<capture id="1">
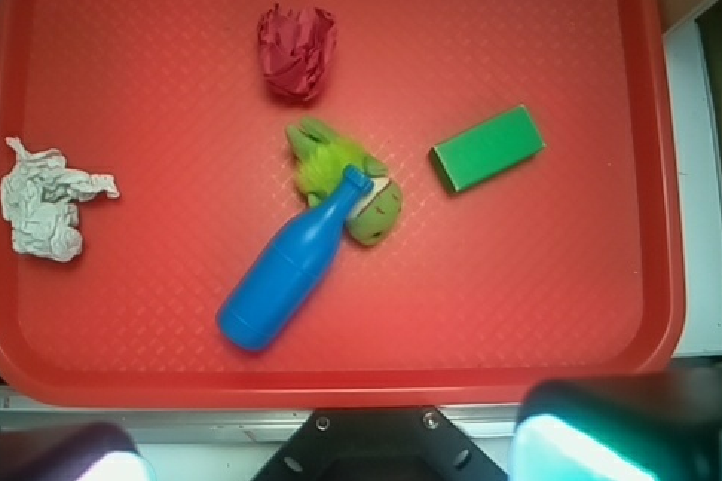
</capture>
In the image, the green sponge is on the right.
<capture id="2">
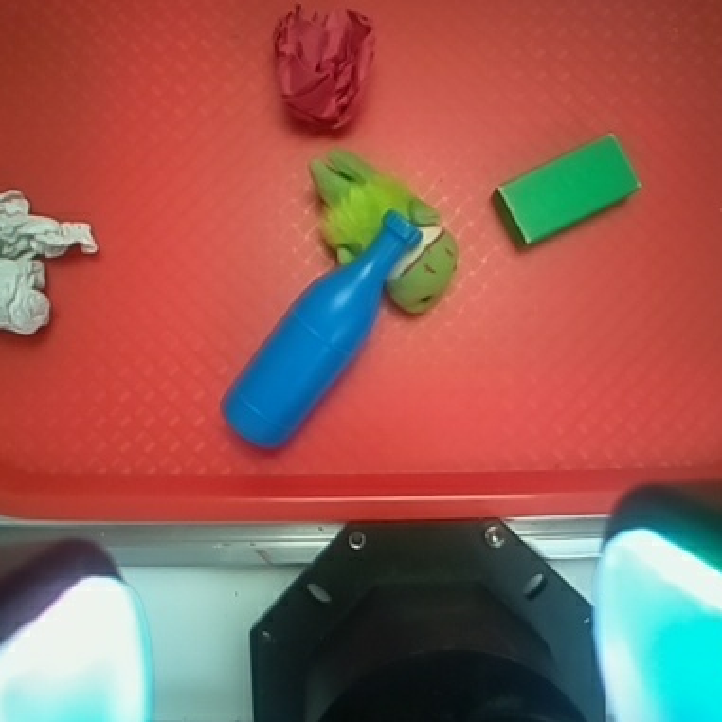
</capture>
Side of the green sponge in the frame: right.
